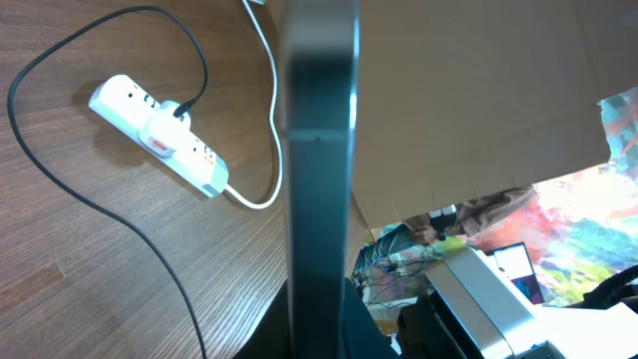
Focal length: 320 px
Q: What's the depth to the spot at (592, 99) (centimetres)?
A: 73.4 cm.
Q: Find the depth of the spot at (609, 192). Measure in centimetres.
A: 203.7 cm.
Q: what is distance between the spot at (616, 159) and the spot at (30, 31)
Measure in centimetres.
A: 269.8 cm.
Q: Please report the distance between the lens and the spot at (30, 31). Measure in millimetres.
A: 350 mm.
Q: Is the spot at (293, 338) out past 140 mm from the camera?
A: No.
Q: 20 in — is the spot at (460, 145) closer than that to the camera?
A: No.
